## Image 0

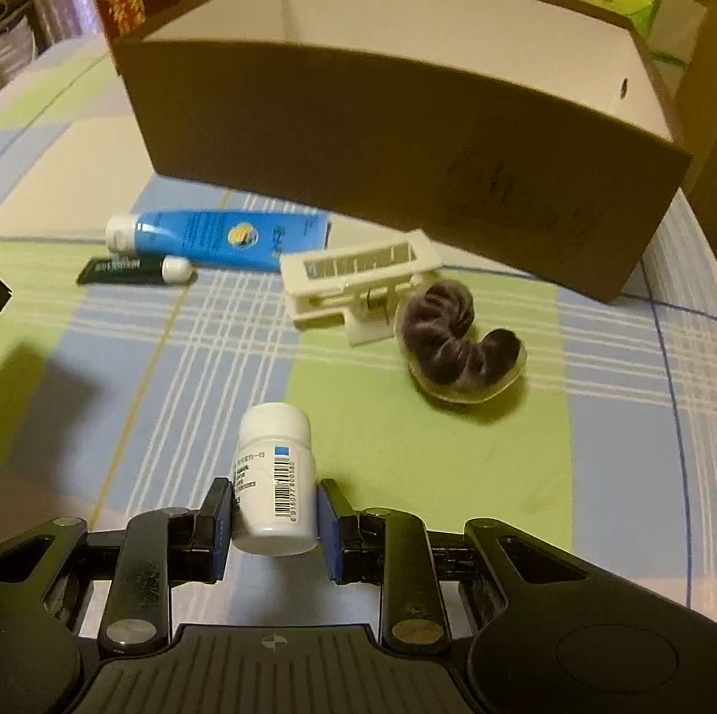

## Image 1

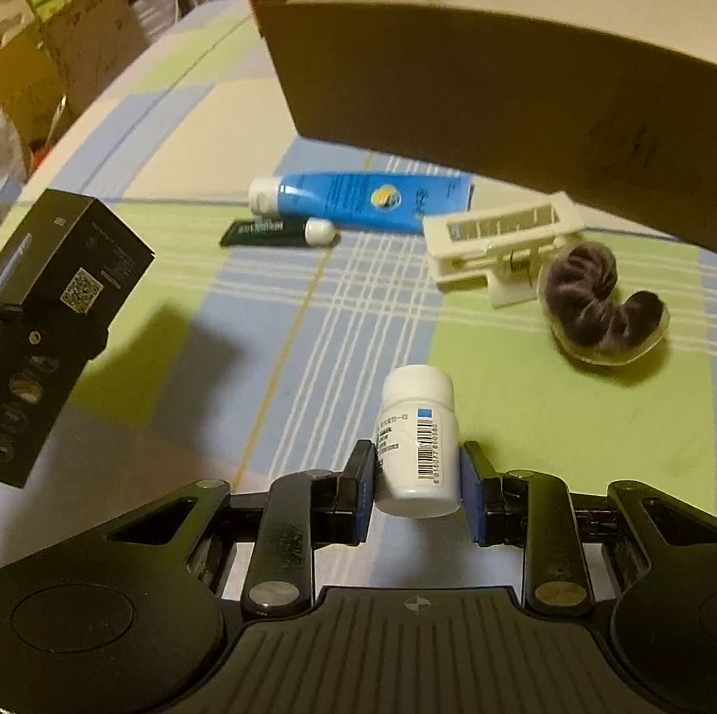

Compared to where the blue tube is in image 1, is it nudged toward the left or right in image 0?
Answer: left
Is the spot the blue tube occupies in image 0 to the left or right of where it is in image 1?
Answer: left
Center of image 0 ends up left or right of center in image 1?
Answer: right
